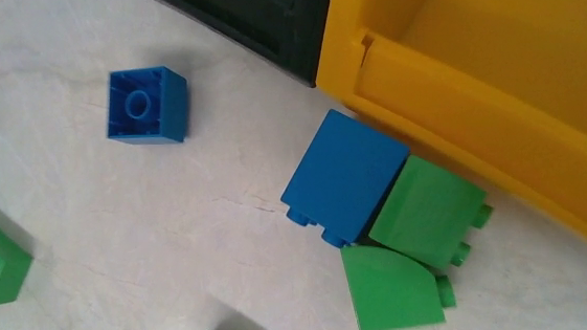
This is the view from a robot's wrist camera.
[request] open gripper how much for the blue lego at <344, 176>? Measure in cm. Round it. Don't use digits.
[reply] Three centimetres
[request] Between the blue lego at <344, 176> and the orange-yellow container at <472, 61>, how far is it? Measure in cm. Round it. Don't use digits.
[reply] Seven centimetres
